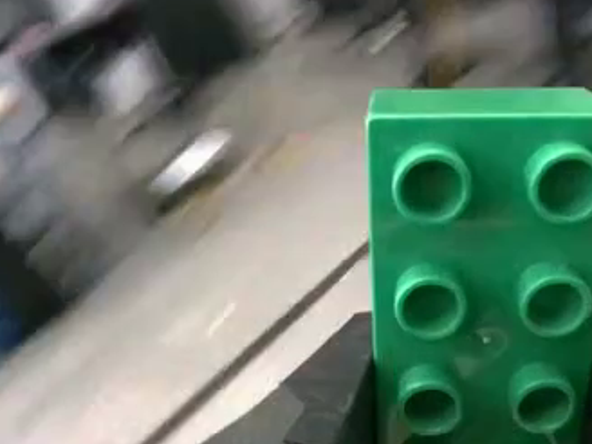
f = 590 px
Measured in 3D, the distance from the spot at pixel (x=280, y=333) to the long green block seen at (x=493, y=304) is 200 centimeters.
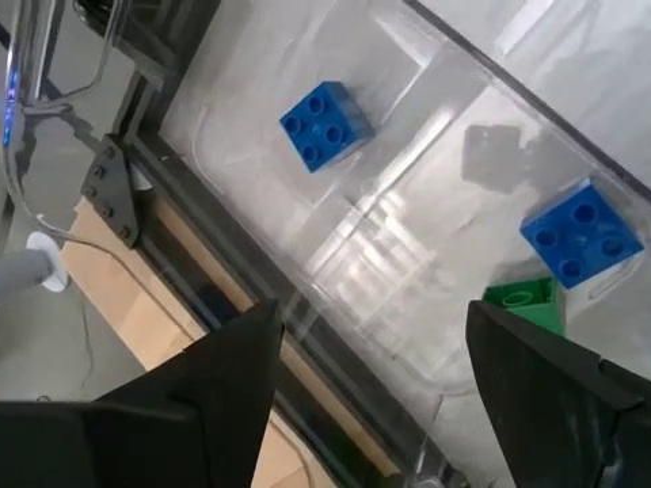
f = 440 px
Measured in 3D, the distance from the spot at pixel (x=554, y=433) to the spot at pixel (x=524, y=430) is 1 centimeter.
